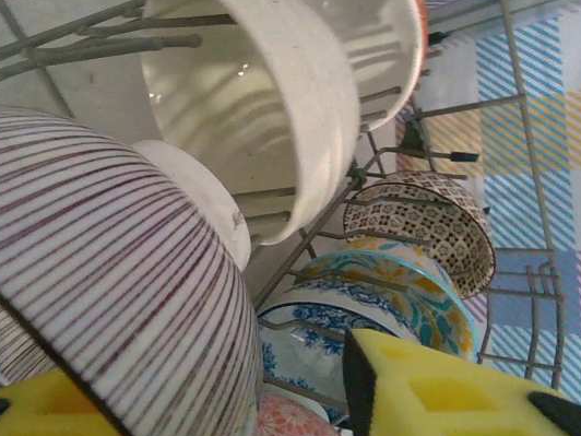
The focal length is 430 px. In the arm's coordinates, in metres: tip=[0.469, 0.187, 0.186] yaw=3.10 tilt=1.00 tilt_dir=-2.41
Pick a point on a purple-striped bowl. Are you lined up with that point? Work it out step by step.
Purple-striped bowl: at (80, 255)
Going straight down, the gripper lands at: (7, 304)
Offset right in the picture ≈ -0.049 m (as if seen from straight overhead; perspective puts the point's pixel right of the landing spot)
Offset up in the picture ≈ 0.020 m
Picture right, in the arm's axes = (cos(yaw), sin(yaw)) = (cos(3.10), sin(3.10)) = (-0.999, 0.042)
Picture up, in the arm's axes = (-sin(yaw), cos(yaw)) = (-0.042, -0.999)
Move = offset right * picture right + offset up * picture up = -0.049 * (-0.999, 0.042) + 0.020 * (-0.042, -0.999) = (0.048, -0.022) m
New position = tip + move = (0.469, 0.187) + (0.048, -0.022) = (0.517, 0.165) m
Distance to move = sqrt(0.048^2 + (-0.022)^2) = 0.053 m
Lined up (within 0.02 m)? 0.053 >= 0.02, so no
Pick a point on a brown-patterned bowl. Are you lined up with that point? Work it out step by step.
Brown-patterned bowl: at (428, 226)
Going straight down, the gripper lands at: (7, 304)
Offset right in the picture ≈ 0.246 m
Offset up in the picture ≈ 0.043 m
Picture right, in the arm's axes = (cos(yaw), sin(yaw)) = (cos(3.10), sin(3.10)) = (-0.999, 0.042)
Picture up, in the arm's axes = (-sin(yaw), cos(yaw)) = (-0.042, -0.999)
Move = offset right * picture right + offset up * picture up = 0.246 * (-0.999, 0.042) + 0.043 * (-0.042, -0.999) = (-0.248, -0.033) m
New position = tip + move = (0.469, 0.187) + (-0.248, -0.033) = (0.221, 0.154) m
Distance to move = sqrt((-0.248)^2 + (-0.033)^2) = 0.250 m
Lined up (within 0.02 m)? 0.250 >= 0.02, so no
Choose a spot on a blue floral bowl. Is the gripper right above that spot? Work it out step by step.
Blue floral bowl: at (374, 298)
Going straight down, the gripper lands at: (7, 304)
Offset right in the picture ≈ 0.168 m
Offset up in the picture ≈ -0.003 m
Picture right, in the arm's axes = (cos(yaw), sin(yaw)) = (cos(3.10), sin(3.10)) = (-0.999, 0.042)
Picture up, in the arm's axes = (-sin(yaw), cos(yaw)) = (-0.042, -0.999)
Move = offset right * picture right + offset up * picture up = 0.168 * (-0.999, 0.042) + (-0.003) * (-0.042, -0.999) = (-0.168, 0.010) m
New position = tip + move = (0.469, 0.187) + (-0.168, 0.010) = (0.301, 0.197) m
Distance to move = sqrt((-0.168)^2 + 0.010^2) = 0.168 m
Lined up (within 0.02 m)? 0.168 >= 0.02, so no
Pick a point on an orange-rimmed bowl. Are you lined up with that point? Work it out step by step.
Orange-rimmed bowl: at (374, 2)
Going straight down, the gripper lands at: (7, 304)
Offset right in the picture ≈ 0.142 m
Offset up in the picture ≈ 0.168 m
Picture right, in the arm's axes = (cos(yaw), sin(yaw)) = (cos(3.10), sin(3.10)) = (-0.999, 0.042)
Picture up, in the arm's axes = (-sin(yaw), cos(yaw)) = (-0.042, -0.999)
Move = offset right * picture right + offset up * picture up = 0.142 * (-0.999, 0.042) + 0.168 * (-0.042, -0.999) = (-0.149, -0.162) m
New position = tip + move = (0.469, 0.187) + (-0.149, -0.162) = (0.320, 0.025) m
Distance to move = sqrt((-0.149)^2 + (-0.162)^2) = 0.220 m
Lined up (within 0.02 m)? 0.220 >= 0.02, so no
